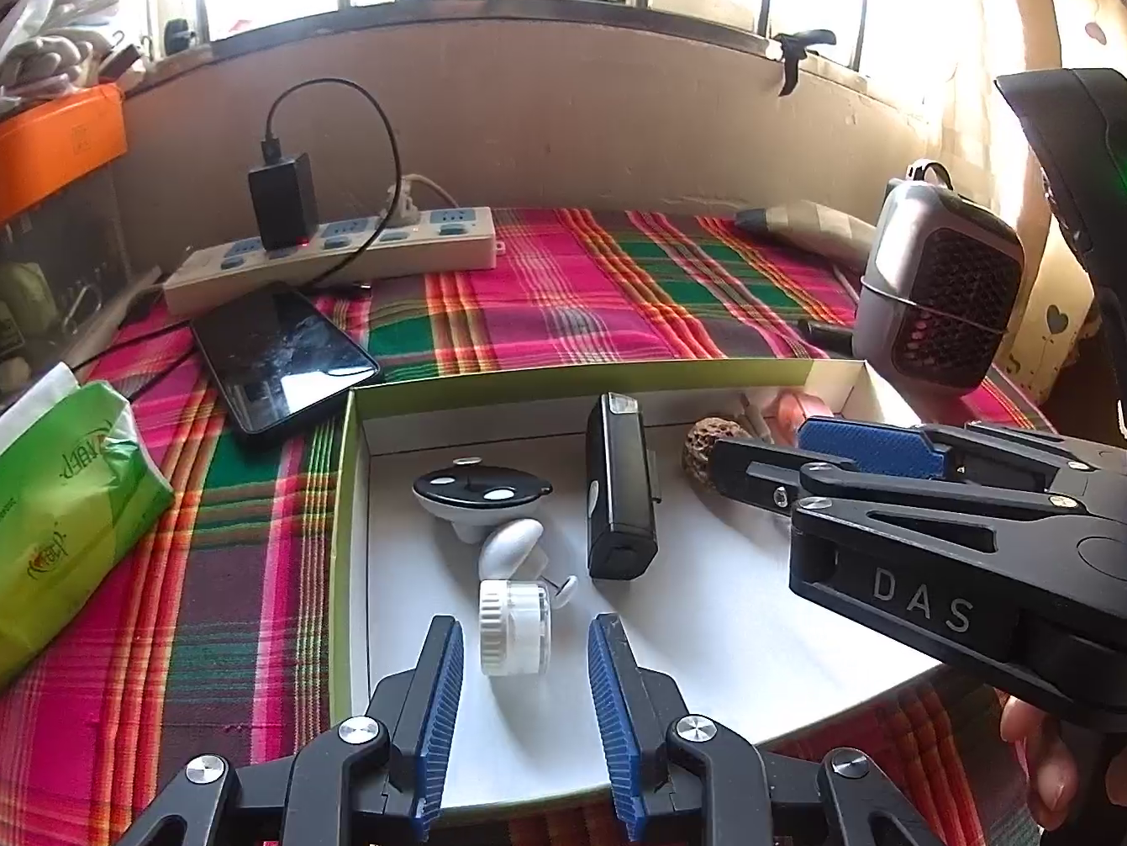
[request] If they were exactly equal in size, which would fill more of the frame: the white round gadget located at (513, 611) or the phone?
[reply] the white round gadget
[request] The phone sits toward which compass direction, east or west, if this photo was taken with the camera level and looking north?
[reply] west
[request] Would light from a torch held at the white round gadget have to travel left or right across the picture to reach the phone?
[reply] left
[request] If a depth image from this camera shows near things brighter, would the white power strip appear brighter than the white round gadget?
[reply] no
